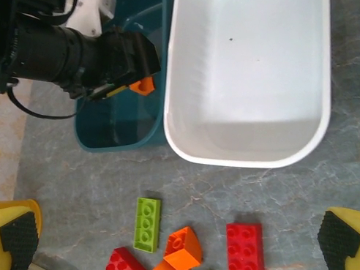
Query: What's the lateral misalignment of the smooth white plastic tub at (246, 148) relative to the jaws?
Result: Right 77 millimetres
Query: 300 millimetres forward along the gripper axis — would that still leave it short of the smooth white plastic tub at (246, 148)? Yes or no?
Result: No
